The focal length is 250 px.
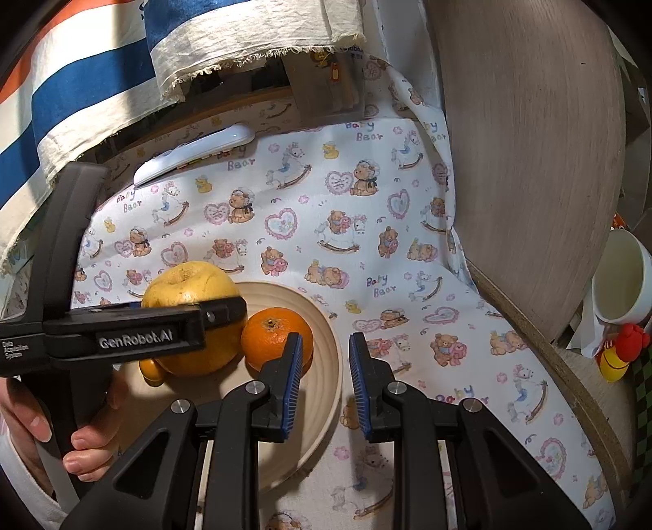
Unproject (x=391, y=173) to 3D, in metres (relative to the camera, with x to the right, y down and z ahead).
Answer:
(0.067, -0.105, 0.238)

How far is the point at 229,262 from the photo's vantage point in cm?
26.8

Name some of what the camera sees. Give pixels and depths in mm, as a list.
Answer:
- cream bowl [326, 338]: 168 mm
- orange [277, 338]: 150 mm
- white remote [191, 153]: 187 mm

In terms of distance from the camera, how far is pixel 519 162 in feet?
0.47

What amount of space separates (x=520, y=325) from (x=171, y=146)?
0.48 meters

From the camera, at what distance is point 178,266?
0.17 m

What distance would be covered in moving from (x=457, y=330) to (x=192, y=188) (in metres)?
0.28

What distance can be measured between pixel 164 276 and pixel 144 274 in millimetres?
133

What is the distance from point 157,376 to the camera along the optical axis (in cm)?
15.9

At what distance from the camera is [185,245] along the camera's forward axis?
9.61 inches

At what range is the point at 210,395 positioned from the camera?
156mm

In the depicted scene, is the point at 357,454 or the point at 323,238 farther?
the point at 323,238

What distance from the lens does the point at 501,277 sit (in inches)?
8.14

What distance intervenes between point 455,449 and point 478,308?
184mm

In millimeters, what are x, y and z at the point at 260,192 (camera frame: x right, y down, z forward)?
(-66, -83, 235)

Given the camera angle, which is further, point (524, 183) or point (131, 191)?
point (131, 191)

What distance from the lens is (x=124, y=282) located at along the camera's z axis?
245mm
